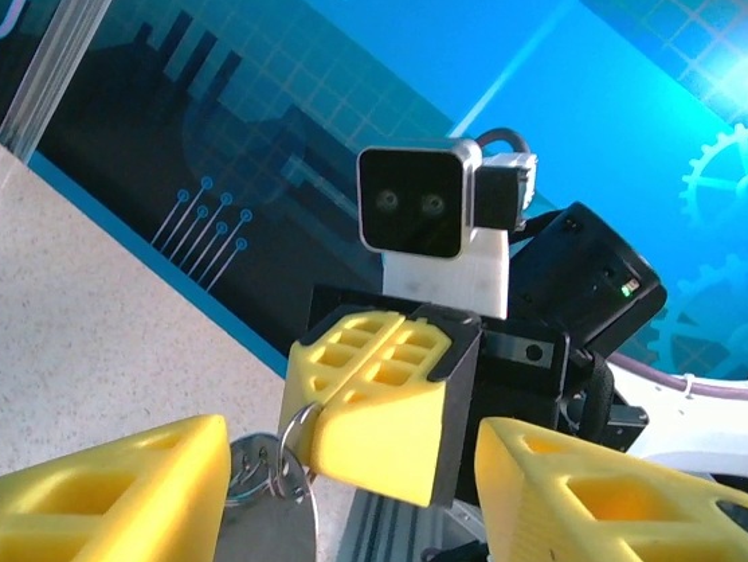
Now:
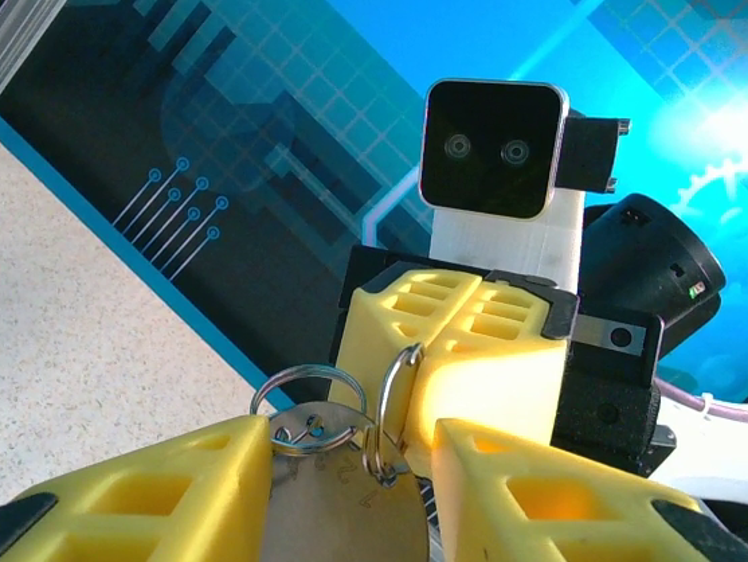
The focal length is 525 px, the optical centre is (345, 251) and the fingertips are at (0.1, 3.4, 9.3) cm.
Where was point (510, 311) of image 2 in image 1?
[414, 353]
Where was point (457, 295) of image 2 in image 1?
[375, 340]
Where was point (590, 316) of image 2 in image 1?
[508, 335]
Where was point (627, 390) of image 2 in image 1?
[538, 399]
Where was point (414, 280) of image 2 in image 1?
[345, 327]
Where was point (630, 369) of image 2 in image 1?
[541, 380]
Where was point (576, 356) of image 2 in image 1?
[499, 371]
